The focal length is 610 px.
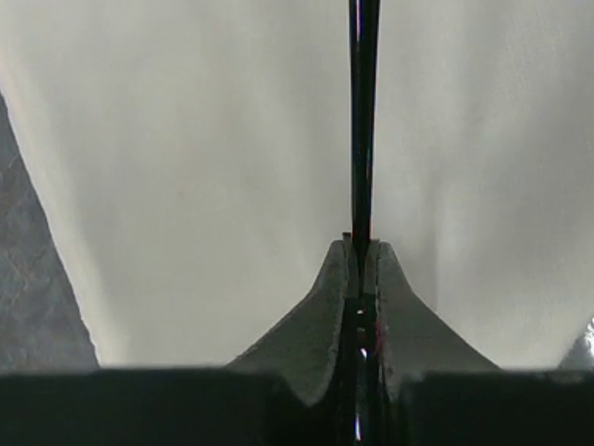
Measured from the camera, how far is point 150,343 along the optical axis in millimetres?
286

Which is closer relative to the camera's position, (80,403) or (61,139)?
(80,403)

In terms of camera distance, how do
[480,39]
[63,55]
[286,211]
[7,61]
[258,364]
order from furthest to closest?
[7,61], [63,55], [286,211], [480,39], [258,364]

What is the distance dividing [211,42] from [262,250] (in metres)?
0.074

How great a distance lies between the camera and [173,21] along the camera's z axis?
0.694 ft

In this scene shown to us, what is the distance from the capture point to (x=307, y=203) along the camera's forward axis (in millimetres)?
203

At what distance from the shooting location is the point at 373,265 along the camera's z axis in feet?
0.413

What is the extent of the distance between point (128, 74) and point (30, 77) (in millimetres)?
64

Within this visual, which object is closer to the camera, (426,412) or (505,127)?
(426,412)

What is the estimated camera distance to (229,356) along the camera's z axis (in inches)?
10.04

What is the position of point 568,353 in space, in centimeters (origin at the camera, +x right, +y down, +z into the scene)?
(7.5, 3.6, 16.4)

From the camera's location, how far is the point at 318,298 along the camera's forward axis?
10.7cm

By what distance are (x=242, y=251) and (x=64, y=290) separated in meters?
0.131

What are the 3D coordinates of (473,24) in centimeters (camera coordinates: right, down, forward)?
(4.5, -5.1, 14.9)

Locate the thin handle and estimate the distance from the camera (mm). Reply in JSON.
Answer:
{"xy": [364, 30], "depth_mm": 108}

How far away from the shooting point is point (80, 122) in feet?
0.859

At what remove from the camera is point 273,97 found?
0.196m

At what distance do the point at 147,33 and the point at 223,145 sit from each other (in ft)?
0.164
